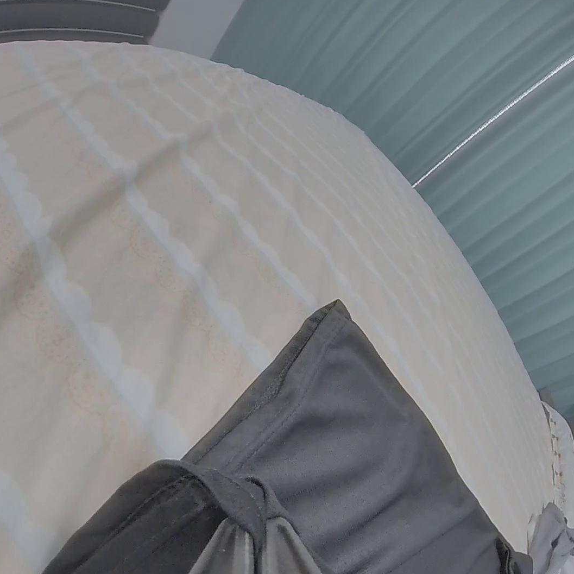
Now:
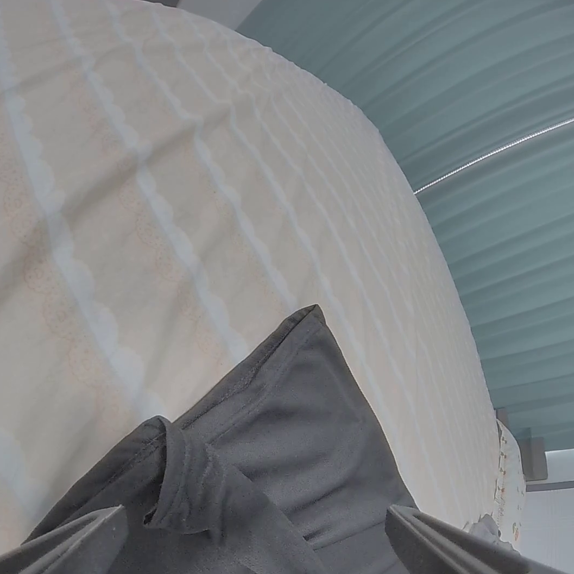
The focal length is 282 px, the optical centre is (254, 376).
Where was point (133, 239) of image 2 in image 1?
[129, 255]
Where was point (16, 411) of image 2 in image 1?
[12, 448]
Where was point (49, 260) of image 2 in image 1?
[41, 285]
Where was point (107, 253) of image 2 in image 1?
[102, 271]
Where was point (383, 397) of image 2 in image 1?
[426, 392]
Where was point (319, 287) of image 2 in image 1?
[337, 283]
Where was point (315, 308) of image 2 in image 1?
[337, 303]
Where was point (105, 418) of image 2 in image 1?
[114, 448]
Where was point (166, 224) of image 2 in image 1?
[162, 237]
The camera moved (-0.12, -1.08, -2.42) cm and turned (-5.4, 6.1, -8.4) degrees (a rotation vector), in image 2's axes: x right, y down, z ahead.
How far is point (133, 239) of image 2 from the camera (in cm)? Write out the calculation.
In image 1: (129, 255)
Lens distortion: too large to triangulate
Estimated depth ≈ 16.4 cm
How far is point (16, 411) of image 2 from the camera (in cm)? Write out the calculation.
In image 1: (12, 448)
Lens distortion: too large to triangulate
Estimated depth ≈ 11.0 cm
